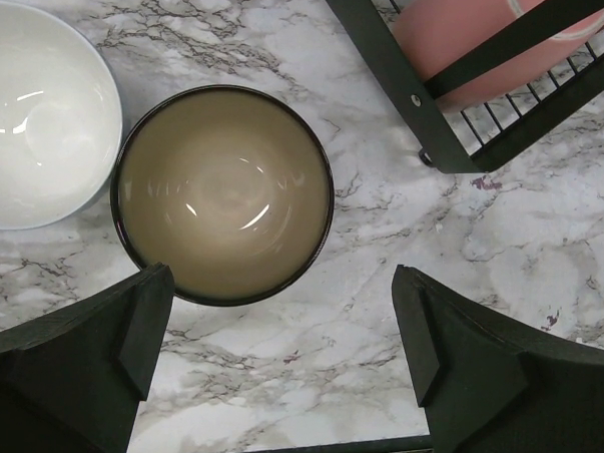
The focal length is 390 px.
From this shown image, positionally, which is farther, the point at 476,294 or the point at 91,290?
the point at 476,294

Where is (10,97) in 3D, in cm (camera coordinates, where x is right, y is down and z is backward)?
(-17.5, -7.7, -23.2)

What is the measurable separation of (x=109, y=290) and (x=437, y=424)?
3.98 inches

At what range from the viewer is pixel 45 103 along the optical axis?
0.806 ft

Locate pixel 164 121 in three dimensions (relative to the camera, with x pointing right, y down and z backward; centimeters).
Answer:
(-7.6, -5.8, -21.7)

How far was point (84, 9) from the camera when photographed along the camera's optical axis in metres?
0.260

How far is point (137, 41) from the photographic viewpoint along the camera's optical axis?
26.6cm

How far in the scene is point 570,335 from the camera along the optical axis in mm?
333

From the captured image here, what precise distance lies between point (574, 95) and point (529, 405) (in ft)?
0.858

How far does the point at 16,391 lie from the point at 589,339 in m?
0.407

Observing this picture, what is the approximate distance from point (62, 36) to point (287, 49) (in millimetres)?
141

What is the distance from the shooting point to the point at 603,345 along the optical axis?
0.338 m

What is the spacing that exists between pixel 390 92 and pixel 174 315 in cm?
22.1

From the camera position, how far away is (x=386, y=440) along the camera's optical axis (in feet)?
1.061

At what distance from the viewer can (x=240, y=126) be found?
9.51 inches

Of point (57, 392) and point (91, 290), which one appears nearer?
point (57, 392)

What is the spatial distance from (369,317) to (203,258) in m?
0.138

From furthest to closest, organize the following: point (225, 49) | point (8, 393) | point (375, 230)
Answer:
point (375, 230) > point (225, 49) > point (8, 393)

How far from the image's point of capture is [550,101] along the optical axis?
0.843 feet

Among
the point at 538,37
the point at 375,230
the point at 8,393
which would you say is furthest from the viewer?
the point at 375,230

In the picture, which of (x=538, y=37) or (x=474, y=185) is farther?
(x=474, y=185)

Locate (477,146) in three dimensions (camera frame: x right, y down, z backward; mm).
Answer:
(136, -62, -304)

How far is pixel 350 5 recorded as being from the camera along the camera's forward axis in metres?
0.240
